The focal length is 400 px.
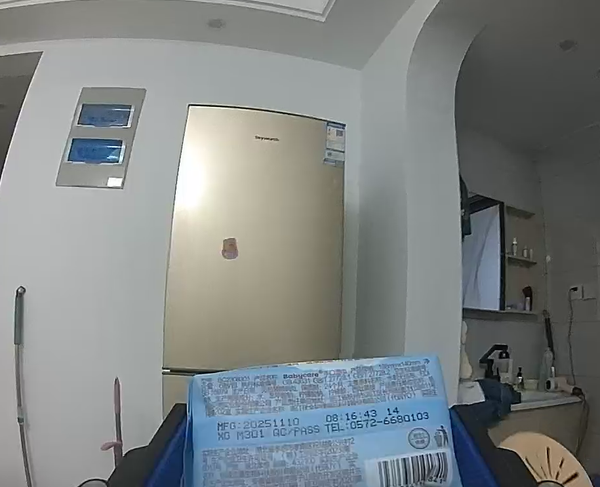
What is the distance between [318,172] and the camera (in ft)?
4.184

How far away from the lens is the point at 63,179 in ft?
5.096

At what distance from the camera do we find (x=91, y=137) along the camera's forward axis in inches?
63.73

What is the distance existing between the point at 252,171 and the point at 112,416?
1.110 metres

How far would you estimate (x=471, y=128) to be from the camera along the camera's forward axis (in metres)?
2.143

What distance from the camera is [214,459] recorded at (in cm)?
9.3

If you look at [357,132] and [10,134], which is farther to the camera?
[10,134]

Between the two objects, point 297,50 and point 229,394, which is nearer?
point 229,394

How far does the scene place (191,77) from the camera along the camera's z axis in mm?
1796

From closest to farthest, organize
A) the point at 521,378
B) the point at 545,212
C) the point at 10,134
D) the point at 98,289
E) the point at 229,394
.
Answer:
the point at 229,394 → the point at 98,289 → the point at 521,378 → the point at 545,212 → the point at 10,134

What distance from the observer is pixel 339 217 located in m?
1.262

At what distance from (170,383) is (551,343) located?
2027 mm

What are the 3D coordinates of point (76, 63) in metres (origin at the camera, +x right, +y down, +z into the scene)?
(-1.121, -0.944, 1.666)

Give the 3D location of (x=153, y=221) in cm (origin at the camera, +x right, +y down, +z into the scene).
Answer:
(-61.2, -10.6, 161.7)

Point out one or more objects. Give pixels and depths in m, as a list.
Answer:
- light blue tissue pack (319, 441): 0.095 m

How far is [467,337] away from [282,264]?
1.172 meters

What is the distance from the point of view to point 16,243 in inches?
57.07

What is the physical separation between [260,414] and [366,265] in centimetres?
164.0
